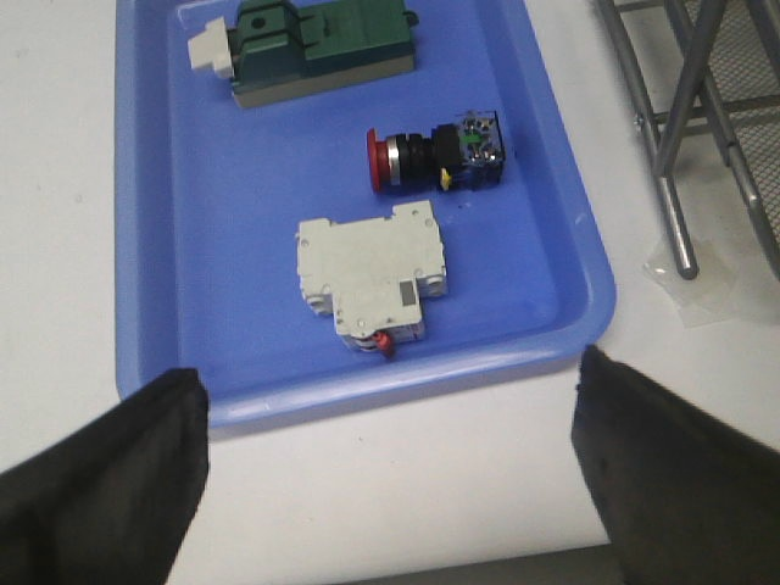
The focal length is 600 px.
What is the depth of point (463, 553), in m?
0.292
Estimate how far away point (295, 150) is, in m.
0.385
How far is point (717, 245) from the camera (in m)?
0.335
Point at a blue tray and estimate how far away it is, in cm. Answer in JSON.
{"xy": [221, 179], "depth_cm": 38.2}
